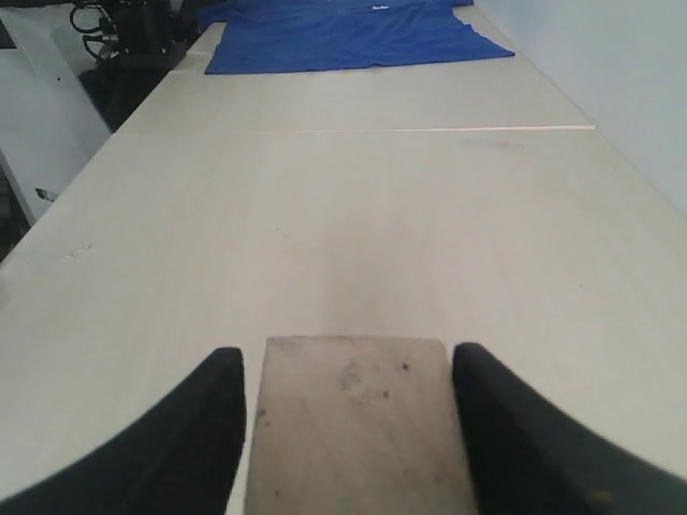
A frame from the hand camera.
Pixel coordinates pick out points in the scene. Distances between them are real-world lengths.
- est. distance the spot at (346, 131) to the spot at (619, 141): 0.36 m
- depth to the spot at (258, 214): 0.58 m
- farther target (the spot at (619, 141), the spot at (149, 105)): the spot at (149, 105)
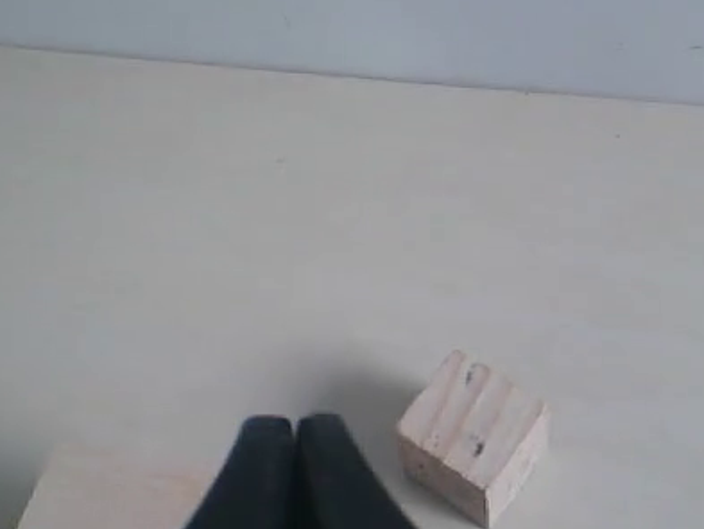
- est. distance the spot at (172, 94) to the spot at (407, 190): 0.20 m
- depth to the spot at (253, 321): 0.51 m
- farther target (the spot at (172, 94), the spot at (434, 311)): the spot at (172, 94)
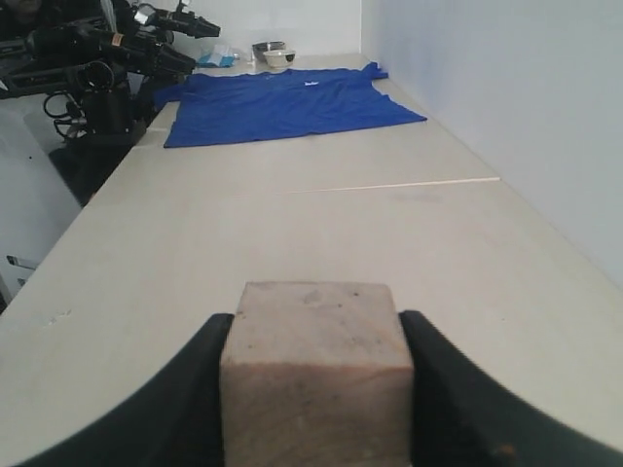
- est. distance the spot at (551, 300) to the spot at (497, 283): 0.06 m
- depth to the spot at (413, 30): 1.32 m
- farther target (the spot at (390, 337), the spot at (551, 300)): the spot at (551, 300)
